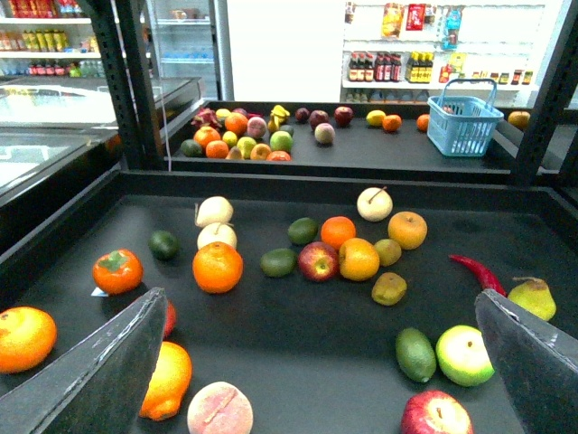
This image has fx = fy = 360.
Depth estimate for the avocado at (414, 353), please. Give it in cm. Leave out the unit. 53.6
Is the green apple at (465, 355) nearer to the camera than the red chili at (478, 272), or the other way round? green apple
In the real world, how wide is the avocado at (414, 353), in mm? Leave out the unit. 56
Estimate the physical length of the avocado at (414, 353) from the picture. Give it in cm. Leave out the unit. 8.0
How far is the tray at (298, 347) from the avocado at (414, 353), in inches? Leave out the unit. 7.3
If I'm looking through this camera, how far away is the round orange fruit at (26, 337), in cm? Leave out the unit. 53.3
